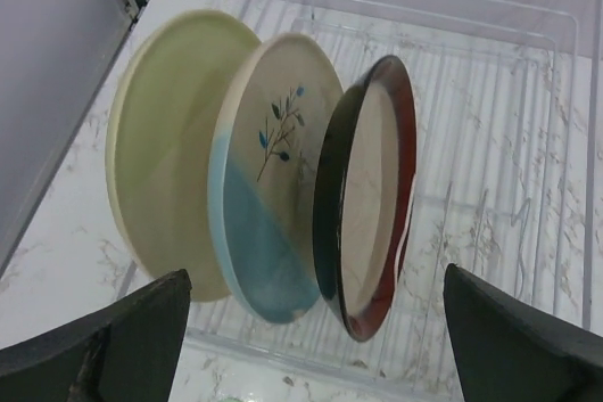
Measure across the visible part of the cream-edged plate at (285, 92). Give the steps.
Real size ≈ 17.9 cm
Edges: (255, 313), (286, 34)
Apparent size = sqrt((286 - 255)^2 + (313 - 34)^2) = 281 px
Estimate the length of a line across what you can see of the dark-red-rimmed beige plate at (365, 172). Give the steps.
Real size ≈ 16.8 cm
Edges: (348, 333), (377, 62)
Apparent size = sqrt((377 - 348)^2 + (333 - 62)^2) = 273 px
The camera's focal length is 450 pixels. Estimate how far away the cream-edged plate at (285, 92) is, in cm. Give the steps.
Distance from the camera = focal length * real size / apparent size = 450 * 17.9 / 281 = 28.7 cm
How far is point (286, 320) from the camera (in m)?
0.323
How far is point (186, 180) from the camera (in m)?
0.303
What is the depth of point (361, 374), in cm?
38.2
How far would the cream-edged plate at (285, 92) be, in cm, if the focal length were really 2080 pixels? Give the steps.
Distance from the camera = focal length * real size / apparent size = 2080 * 17.9 / 281 = 132.5 cm
